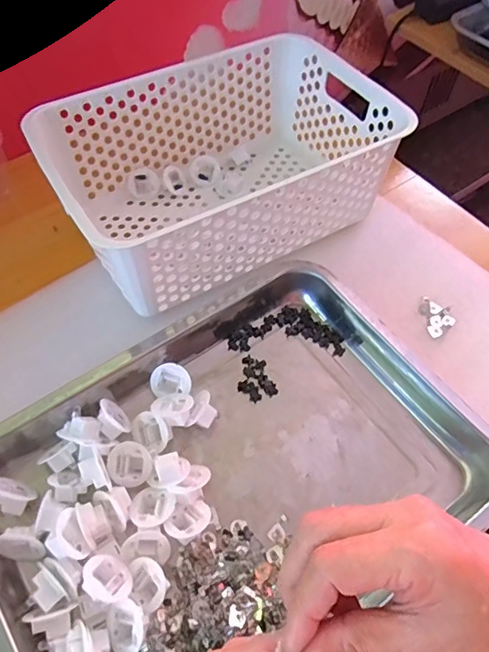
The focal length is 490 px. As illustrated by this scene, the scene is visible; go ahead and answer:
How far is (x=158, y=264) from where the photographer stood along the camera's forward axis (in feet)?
1.361

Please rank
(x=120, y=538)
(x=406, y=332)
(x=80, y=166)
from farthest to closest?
1. (x=80, y=166)
2. (x=406, y=332)
3. (x=120, y=538)

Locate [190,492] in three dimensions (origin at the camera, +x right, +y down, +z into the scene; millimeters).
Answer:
(-42, 129, 378)

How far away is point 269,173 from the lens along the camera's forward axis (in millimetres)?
606

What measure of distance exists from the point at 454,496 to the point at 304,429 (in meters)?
0.131

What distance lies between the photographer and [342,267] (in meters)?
0.523

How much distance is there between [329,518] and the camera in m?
0.236

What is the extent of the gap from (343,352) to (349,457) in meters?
0.101

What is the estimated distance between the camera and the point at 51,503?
14.47 inches

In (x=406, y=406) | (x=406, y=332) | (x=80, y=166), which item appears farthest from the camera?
(x=80, y=166)

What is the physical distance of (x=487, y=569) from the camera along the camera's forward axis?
0.215 meters

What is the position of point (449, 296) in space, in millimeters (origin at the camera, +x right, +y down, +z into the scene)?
(212, -30, 506)

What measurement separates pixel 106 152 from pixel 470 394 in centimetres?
45.2

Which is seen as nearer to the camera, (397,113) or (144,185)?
(397,113)

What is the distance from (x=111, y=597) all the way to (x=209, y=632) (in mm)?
71

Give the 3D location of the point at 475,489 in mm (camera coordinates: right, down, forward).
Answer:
(186, 132, 395)

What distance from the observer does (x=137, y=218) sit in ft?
1.846

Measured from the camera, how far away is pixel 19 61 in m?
0.622

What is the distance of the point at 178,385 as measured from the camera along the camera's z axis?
427 millimetres

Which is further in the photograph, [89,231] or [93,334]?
[93,334]

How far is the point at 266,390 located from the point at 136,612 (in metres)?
0.201

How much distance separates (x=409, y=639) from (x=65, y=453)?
11.04 inches

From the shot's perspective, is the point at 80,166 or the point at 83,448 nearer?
the point at 83,448
